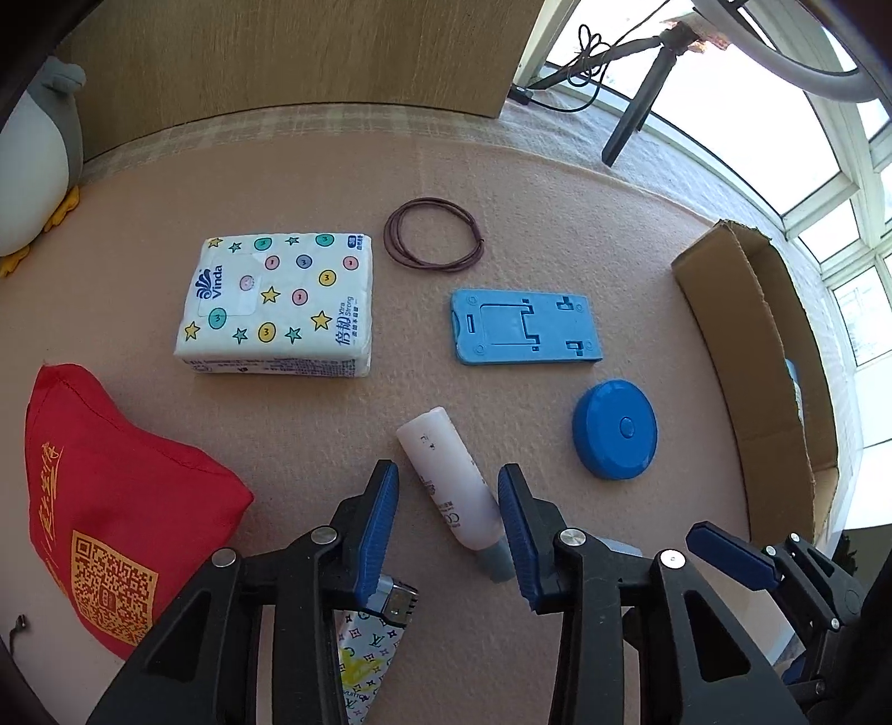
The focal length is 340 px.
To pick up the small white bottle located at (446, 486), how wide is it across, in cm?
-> 1.9 cm.
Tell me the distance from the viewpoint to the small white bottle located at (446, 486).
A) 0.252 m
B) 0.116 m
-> B)
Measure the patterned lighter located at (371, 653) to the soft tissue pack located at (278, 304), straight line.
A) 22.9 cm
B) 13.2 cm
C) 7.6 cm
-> B)
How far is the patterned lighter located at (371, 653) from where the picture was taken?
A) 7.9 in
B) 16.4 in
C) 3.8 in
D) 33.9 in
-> C)
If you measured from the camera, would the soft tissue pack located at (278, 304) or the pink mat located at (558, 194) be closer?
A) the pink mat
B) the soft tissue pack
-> B)
